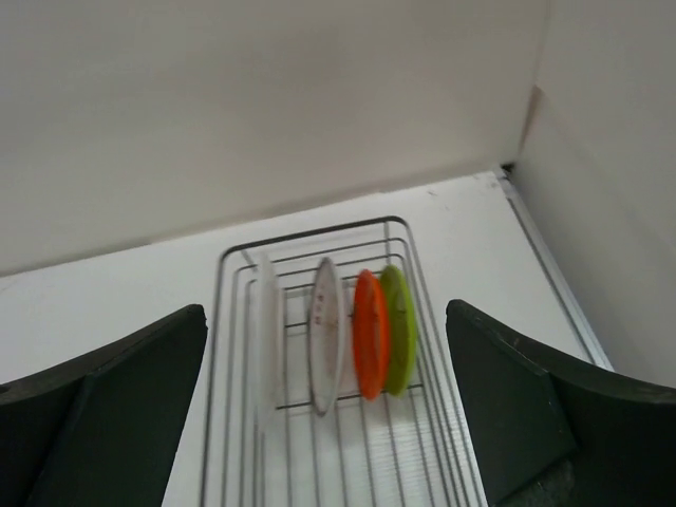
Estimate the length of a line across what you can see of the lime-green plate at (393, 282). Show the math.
Physical size ≈ 13.3 cm
Opposite edges: (396, 267), (402, 390)
Size in the image = sqrt((402 - 396)^2 + (390 - 267)^2) = 123 px
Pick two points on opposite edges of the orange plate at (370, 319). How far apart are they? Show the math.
Physical size ≈ 14.2 cm
Opposite edges: (371, 273), (371, 399)
Size in the image = 399 - 273 = 126 px
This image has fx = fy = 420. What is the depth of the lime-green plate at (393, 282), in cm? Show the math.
Depth = focal length * physical size / size in the image = 420 * 13.3 / 123 = 45.4 cm
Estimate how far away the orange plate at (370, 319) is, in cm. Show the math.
Depth = focal length * physical size / size in the image = 420 * 14.2 / 126 = 47.3 cm
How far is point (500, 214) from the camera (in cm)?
64.2
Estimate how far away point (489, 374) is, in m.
0.105
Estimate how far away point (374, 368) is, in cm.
45.2
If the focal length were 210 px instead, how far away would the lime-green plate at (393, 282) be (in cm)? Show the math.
Depth = focal length * physical size / size in the image = 210 * 13.3 / 123 = 22.7 cm
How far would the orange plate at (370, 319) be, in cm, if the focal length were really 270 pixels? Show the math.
Depth = focal length * physical size / size in the image = 270 * 14.2 / 126 = 30.4 cm
